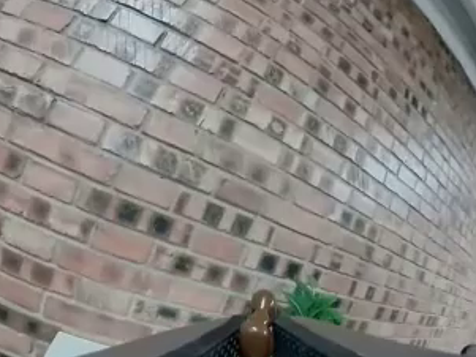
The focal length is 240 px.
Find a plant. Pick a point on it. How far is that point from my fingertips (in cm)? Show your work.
Where the fingertips would meet: pixel (270, 316), depth ≈ 11.0 cm
Plant: pixel (306, 302), depth ≈ 48.5 cm
Forward = object depth - fingertip depth = 48.5 - 11.0 = 37.5 cm
Right of the fingertips ≈ 10.4 cm
Down from the fingertips ≈ 15.1 cm
Distance = sqrt(forward^2 + right^2 + down^2) = sqrt(37.5^2 + 10.4^2 + 15.1^2) = 41.7 cm
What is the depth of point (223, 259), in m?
0.50
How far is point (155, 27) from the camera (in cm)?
41.1
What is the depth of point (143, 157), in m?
0.43
